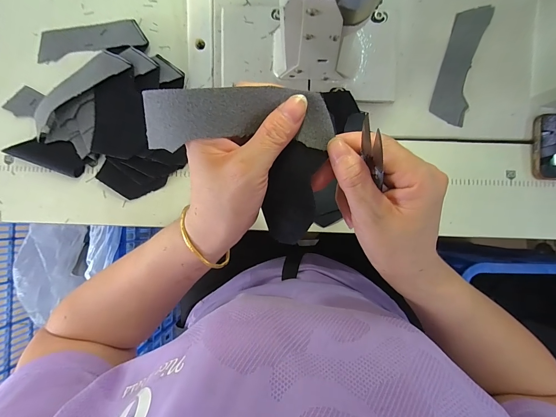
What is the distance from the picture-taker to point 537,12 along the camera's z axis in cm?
29.0

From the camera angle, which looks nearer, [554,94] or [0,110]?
[554,94]

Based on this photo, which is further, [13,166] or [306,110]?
[13,166]

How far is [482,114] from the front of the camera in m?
0.313

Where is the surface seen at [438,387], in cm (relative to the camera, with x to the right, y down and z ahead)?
(9.7, 10.7, 16.5)

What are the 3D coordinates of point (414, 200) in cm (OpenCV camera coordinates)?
(8.6, -0.5, 17.2)

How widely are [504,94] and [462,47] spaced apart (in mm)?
73

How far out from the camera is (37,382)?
0.729 ft

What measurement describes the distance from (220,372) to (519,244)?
1.249 meters

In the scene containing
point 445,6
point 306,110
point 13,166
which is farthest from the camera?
point 13,166

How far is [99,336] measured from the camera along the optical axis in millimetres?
267

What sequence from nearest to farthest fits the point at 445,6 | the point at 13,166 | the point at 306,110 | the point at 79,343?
the point at 306,110
the point at 79,343
the point at 445,6
the point at 13,166

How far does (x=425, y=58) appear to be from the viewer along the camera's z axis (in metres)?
0.314

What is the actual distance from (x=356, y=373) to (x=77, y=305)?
0.249 m

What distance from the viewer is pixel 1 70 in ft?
1.207

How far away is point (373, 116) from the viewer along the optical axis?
32.4 cm

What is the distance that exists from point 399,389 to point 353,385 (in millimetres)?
26

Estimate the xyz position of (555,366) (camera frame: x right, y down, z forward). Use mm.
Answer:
(261, 148, 248)

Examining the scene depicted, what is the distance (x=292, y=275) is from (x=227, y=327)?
20.3 cm

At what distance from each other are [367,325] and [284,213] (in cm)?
10.0

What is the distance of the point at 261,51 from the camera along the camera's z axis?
320 millimetres

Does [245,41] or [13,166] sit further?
[13,166]

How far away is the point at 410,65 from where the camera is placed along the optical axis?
31.6 cm
